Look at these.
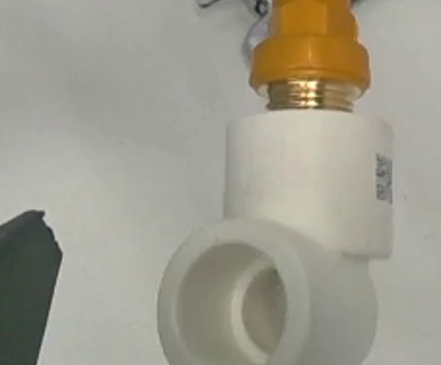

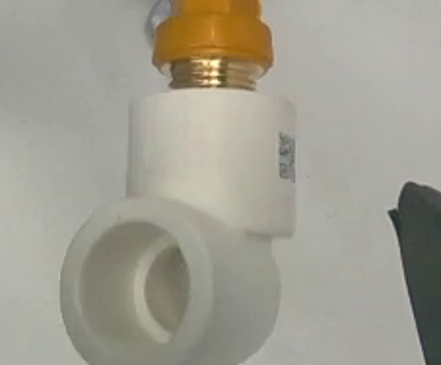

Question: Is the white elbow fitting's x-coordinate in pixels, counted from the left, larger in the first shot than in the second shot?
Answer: yes

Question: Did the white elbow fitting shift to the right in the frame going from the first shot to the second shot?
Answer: no

